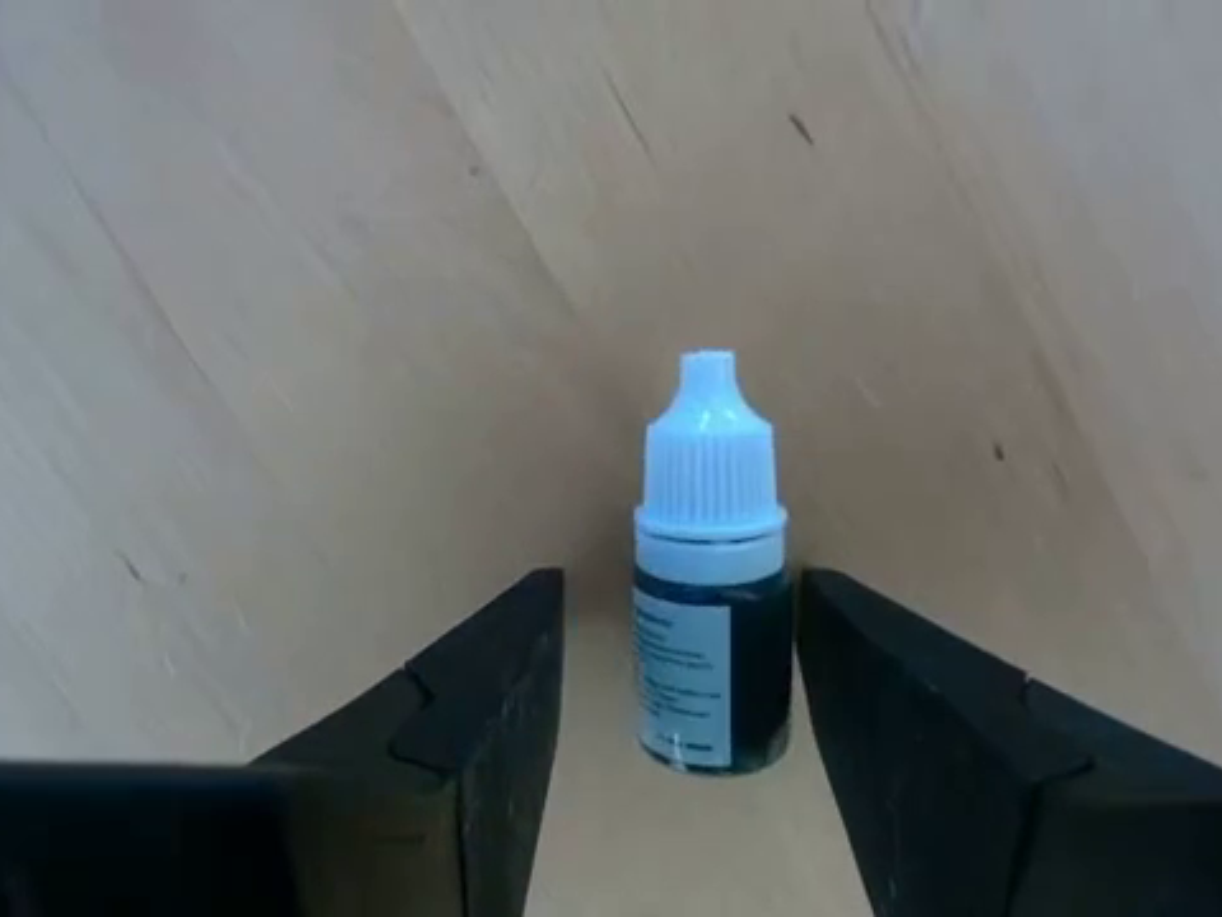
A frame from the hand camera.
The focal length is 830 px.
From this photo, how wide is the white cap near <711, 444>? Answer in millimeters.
14 mm.
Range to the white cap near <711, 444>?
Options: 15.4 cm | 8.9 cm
8.9 cm
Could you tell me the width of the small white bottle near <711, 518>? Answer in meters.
0.016 m.
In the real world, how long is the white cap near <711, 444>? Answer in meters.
0.021 m.
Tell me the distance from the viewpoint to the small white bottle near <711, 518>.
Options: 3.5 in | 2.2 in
3.5 in
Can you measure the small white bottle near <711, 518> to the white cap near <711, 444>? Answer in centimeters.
0.8 cm.
